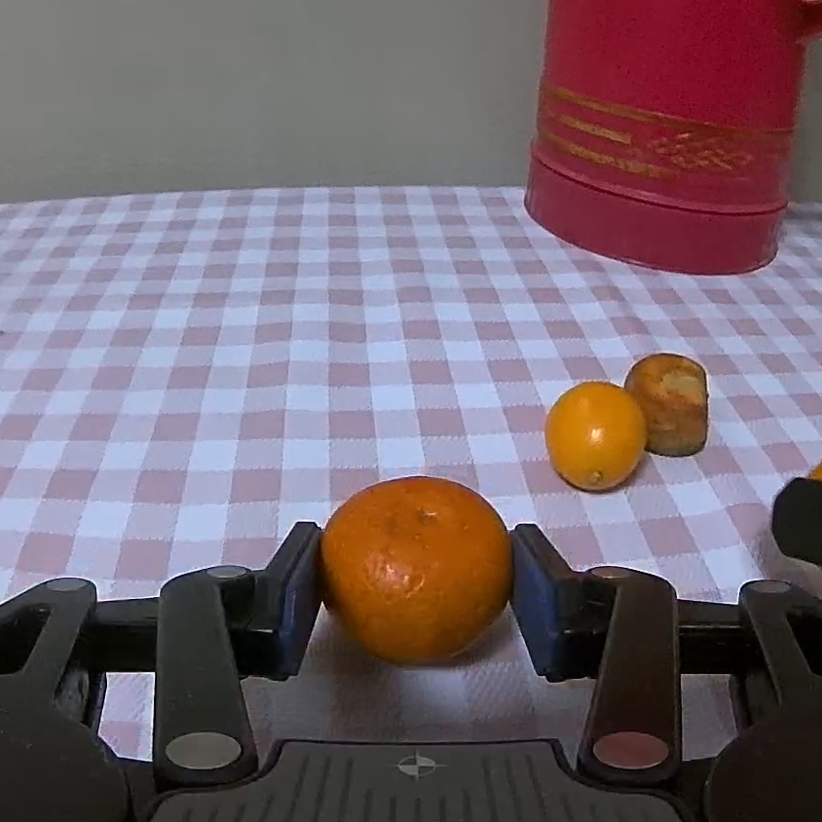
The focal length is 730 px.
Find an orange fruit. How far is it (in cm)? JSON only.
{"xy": [415, 555], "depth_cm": 13.2}
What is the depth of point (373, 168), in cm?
45.9
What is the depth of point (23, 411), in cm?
23.3
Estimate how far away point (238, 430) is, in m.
0.232
